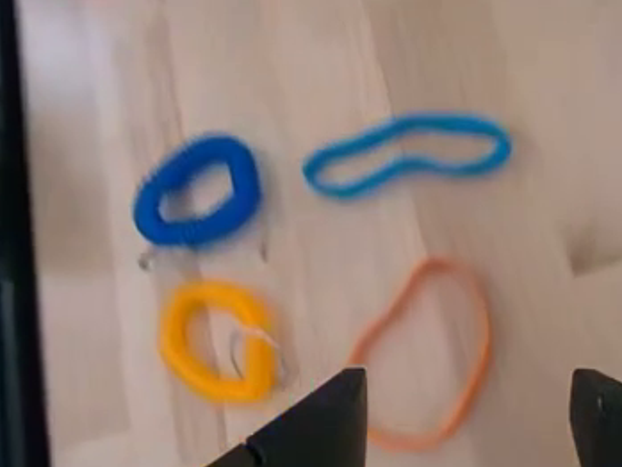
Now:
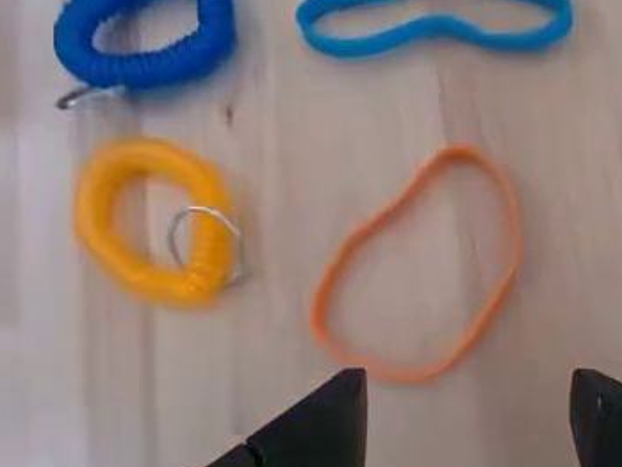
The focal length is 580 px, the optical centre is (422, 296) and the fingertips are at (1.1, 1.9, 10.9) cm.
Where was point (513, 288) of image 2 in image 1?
[491, 365]
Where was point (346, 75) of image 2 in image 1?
[345, 211]
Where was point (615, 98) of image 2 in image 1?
[554, 201]
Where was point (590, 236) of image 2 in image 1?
[546, 315]
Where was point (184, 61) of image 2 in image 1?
[225, 219]
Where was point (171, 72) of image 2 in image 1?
[217, 228]
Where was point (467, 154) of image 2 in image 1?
[442, 263]
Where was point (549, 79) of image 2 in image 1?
[500, 193]
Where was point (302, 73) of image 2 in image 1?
[312, 214]
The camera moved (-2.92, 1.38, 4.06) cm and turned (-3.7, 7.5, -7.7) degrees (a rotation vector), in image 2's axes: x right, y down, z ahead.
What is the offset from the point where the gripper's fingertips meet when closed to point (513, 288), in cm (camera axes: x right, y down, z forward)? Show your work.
Match in image 1: (491, 365)
Lens distortion: small
Without the rotation = (491, 365) rotated by (3.7, -7.5, 7.7) degrees = (408, 330)
Shift in x = 408 - 513 = -105 px
Pixels from centre = 408 - 422 = -14 px
Depth = (focal length * move right - pixels from centre * move ahead) / shift = (580 * (-2.92) - (-14) * 4.06) / (-105) = (-1693.6 - (-56.84)) / (-105) = -1636.76 / (-105) = 15.6 cm
Right of the camera = (x - centre x) * depth / focal length = (513 - 422) * 15.6 / 580 = 2.4 cm
Down from the camera = (y - centre y) * depth / focal length = (288 - 296) * 15.6 / 580 = -0.2 cm
Offset = (right, down, depth) - fingertips = (2.4, -0.2, 15.6) - (1.1, 1.9, 10.9) = (1.3, -2.1, 4.7) cm
If I closed now, would that point be between the fingertips? no
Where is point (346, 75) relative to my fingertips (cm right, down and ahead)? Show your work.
Match in image 1: (345, 211)
Lens distortion: small
Without the rotation = (345, 211) rotated by (3.7, -7.5, 7.7) degrees = (280, 155)
Shift in y = 155 - 75 = 80 px
Pixels from centre = 155 - 296 = -141 px
Depth = (focal length * move down - pixels from centre * move ahead) / shift = (580 * 1.38 - (-141) * 4.06) / 80 = (800.4 - (-572.46)) / 80 = 1372.86 / 80 = 17.2 cm
Right of the camera = (x - centre x) * depth / focal length = (346 - 422) * 17.2 / 580 = -2.3 cm
Down from the camera = (y - centre y) * depth / focal length = (75 - 296) * 17.2 / 580 = -6.6 cm
Offset = (right, down, depth) - fingertips = (-2.3, -6.6, 17.2) - (1.1, 1.9, 10.9) = (-3.4, -8.5, 6.3) cm
If I closed now, would that point be between the fingertips? no
